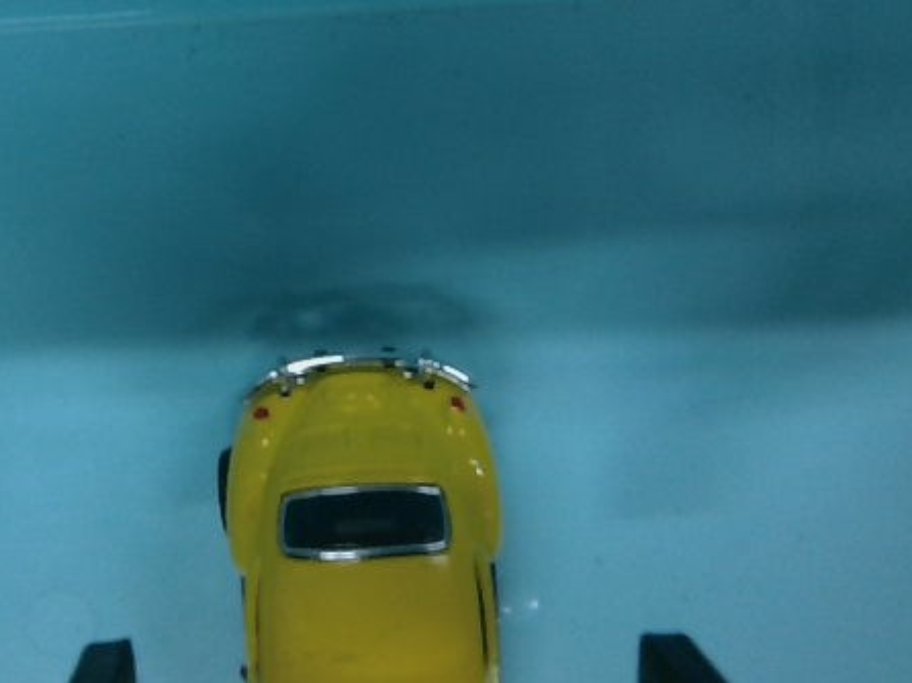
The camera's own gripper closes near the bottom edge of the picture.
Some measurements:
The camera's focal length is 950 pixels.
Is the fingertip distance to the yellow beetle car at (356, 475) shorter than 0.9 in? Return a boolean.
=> False
